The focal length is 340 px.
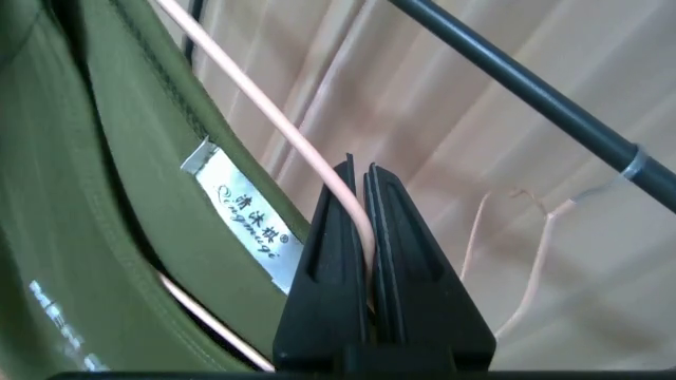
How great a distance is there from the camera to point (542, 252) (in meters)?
0.524

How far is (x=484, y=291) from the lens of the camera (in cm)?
62.1

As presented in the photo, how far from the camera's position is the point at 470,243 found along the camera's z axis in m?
0.602

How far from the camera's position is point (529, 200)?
49.9cm
